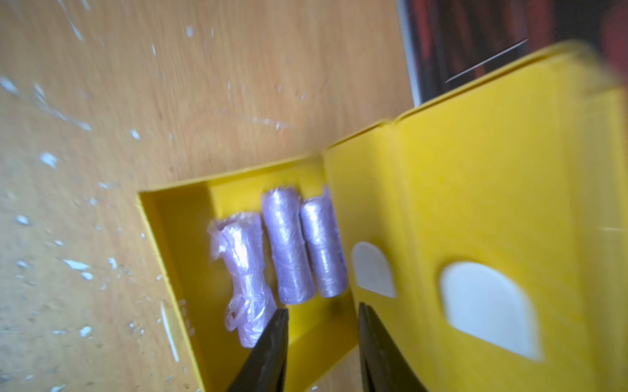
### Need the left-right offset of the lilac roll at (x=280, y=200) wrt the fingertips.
left: 3.9 centimeters

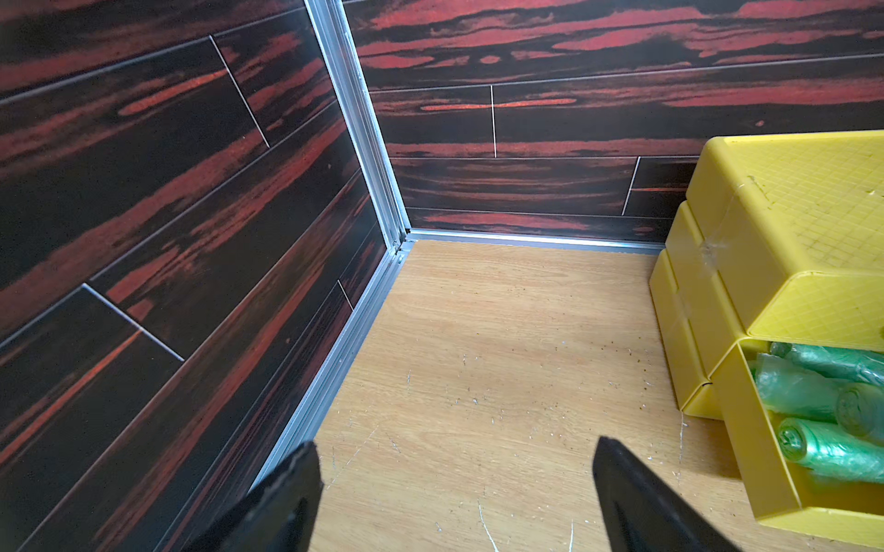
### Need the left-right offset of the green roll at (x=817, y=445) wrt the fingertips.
right: 28.2 centimeters

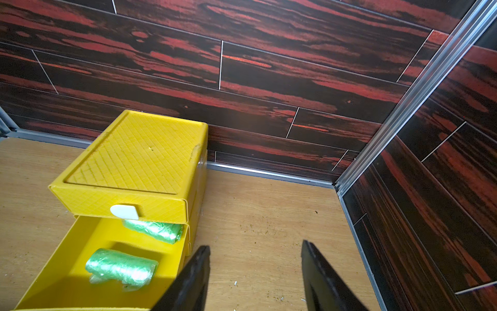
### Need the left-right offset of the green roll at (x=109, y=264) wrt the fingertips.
left: 23.7 centimeters

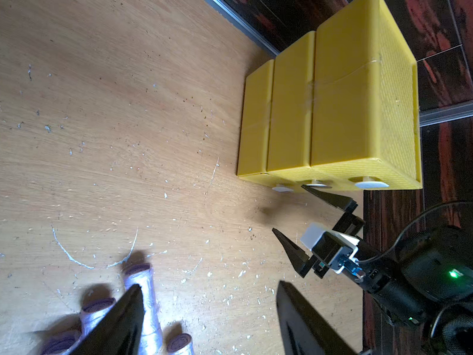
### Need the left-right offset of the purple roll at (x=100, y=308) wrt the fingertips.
left: 4.0 centimeters

